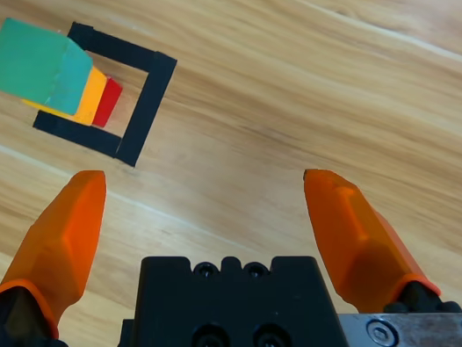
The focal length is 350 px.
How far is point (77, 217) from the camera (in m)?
0.102
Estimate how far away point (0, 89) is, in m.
0.190
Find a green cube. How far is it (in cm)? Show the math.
Position in the image: (38, 65)
Edges: (28, 99), (52, 31)
Size in the image = sqrt((52 - 28)^2 + (99 - 31)^2) = 72 px
True size ≈ 4.0 cm
Depth = focal length * true size / size in the image = 350 * 4.0 / 72 = 19.4 cm
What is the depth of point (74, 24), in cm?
31.2
